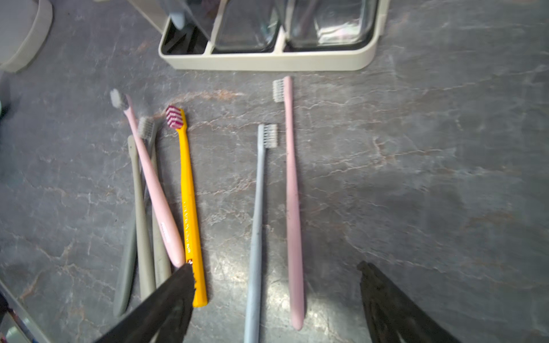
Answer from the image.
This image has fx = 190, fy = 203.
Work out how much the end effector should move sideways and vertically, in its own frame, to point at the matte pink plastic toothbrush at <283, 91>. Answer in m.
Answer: Right: 0.005 metres and up: 0.067 metres.
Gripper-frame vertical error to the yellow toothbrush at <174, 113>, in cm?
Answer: Up: 4.5 centimetres.
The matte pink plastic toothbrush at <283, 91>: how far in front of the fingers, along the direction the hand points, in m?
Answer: About 0.120 metres.
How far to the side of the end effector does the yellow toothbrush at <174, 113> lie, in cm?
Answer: Left: 10.5 centimetres.
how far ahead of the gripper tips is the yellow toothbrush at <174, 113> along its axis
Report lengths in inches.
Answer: About 5.3 inches.
